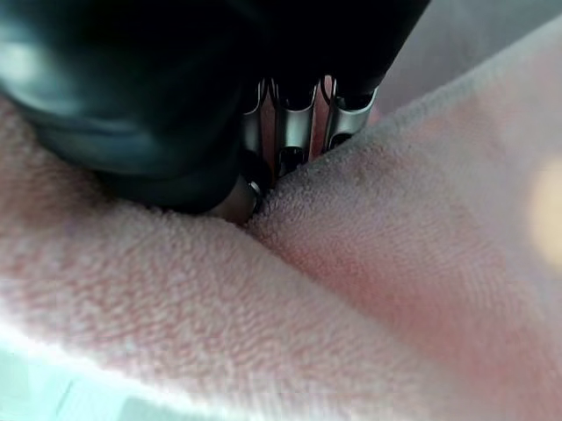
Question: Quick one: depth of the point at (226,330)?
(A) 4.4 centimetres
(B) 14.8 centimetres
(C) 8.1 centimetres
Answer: C

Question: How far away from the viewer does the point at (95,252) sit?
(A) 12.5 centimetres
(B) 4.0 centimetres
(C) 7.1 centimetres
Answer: C

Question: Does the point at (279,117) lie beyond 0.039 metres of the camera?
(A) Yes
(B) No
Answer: A

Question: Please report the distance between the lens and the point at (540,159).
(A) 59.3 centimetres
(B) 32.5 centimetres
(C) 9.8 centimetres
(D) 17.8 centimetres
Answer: D

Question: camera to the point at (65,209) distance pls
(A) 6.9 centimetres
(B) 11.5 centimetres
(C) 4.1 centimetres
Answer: A

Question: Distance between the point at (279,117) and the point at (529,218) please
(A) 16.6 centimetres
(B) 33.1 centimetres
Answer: A

